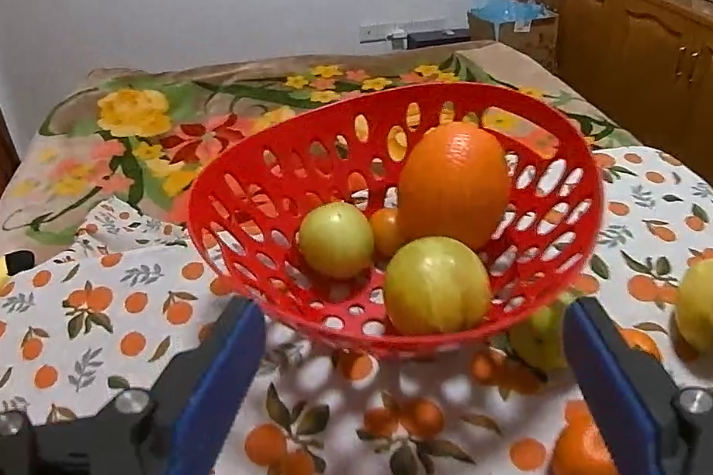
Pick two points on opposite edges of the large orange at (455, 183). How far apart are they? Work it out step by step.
Physical size ≈ 7.2 cm
Edge pixels: (400, 175), (510, 191)
Size in pixels = sqrt((510 - 400)^2 + (191 - 175)^2) = 111 px
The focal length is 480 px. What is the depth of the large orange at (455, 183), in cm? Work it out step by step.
Distance = focal length * physical size / size in pixels = 480 * 7.2 / 111 = 31.1 cm
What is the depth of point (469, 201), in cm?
29.3
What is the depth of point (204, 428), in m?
0.075
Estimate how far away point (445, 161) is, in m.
0.297
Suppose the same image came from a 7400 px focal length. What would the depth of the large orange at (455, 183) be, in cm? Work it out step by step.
Distance = focal length * physical size / size in pixels = 7400 * 7.2 / 111 = 480.0 cm
